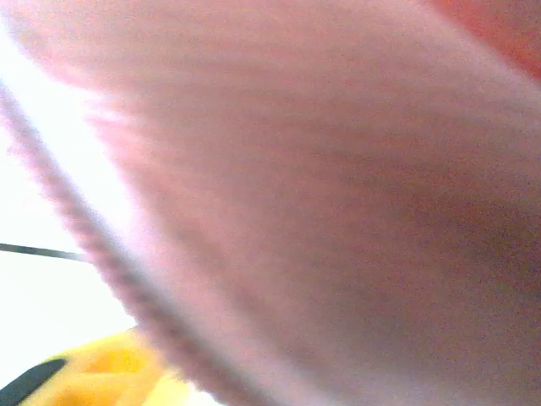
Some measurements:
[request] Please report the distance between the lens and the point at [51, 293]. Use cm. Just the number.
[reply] 15.4
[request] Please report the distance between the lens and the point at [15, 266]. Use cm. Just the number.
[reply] 15.2
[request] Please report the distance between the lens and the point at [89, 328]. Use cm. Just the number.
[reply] 15.5
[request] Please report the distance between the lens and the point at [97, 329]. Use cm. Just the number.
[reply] 15.5
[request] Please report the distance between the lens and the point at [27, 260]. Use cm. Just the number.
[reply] 15.3
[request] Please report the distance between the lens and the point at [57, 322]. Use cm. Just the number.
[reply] 15.4
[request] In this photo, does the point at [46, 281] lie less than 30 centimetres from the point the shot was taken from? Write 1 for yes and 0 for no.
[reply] 1
